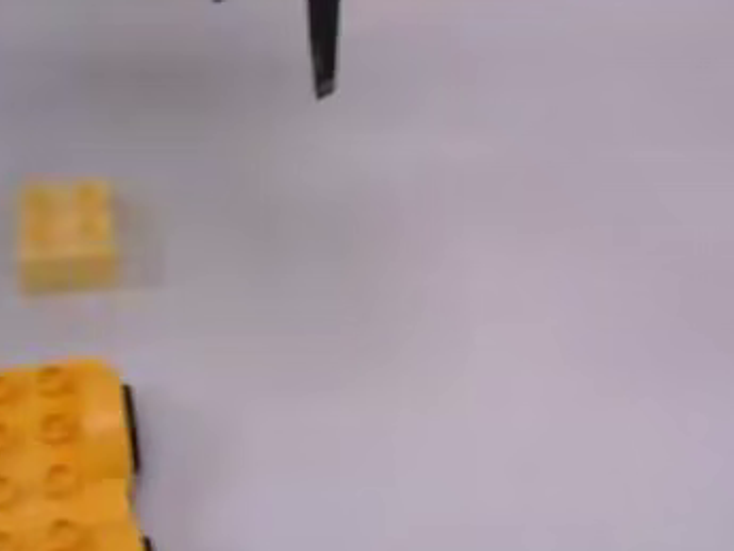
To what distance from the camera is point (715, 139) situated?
1.371ft

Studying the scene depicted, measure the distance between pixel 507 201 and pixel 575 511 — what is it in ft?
0.46

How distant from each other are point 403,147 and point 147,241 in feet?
0.40

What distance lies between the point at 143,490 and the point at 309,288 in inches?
3.77

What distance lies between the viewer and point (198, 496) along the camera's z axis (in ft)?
0.84

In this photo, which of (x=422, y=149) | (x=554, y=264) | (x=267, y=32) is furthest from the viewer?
(x=267, y=32)

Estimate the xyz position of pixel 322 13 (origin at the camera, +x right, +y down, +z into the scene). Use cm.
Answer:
(-1.0, -5.7, 17.9)

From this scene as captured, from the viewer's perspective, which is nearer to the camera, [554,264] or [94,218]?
[94,218]

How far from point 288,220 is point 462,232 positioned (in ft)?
0.24

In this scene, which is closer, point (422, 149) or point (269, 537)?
point (269, 537)

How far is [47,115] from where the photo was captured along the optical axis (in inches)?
13.61

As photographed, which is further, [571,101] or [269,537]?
[571,101]

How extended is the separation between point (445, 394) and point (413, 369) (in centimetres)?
1.4

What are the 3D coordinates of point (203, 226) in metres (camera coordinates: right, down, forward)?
(-0.064, -0.019, 0.322)

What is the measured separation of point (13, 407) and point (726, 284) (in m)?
0.28

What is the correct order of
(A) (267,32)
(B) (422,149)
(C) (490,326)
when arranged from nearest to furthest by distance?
1. (C) (490,326)
2. (B) (422,149)
3. (A) (267,32)

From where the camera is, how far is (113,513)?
0.23 metres

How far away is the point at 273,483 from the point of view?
0.26 metres

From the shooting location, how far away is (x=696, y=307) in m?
0.34

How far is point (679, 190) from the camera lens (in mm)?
387

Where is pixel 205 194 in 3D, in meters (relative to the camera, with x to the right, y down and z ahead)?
(-0.065, -0.033, 0.333)

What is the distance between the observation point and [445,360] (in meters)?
0.30

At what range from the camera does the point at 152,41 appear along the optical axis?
0.39m
